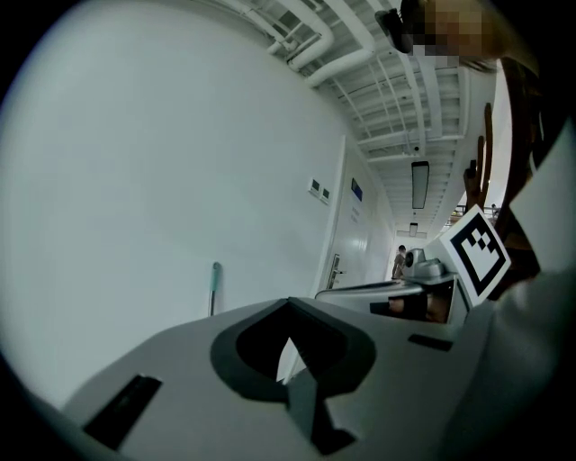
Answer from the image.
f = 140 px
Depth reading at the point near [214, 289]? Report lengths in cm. 41.7 centimetres
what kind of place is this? an indoor hallway or workspace
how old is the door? i can't tell the door's age from a photo.
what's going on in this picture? a fisheye view from a gripper shows a white wall with a door, exposed pipes on the ceiling, a black and white square marker, and people off to the right.
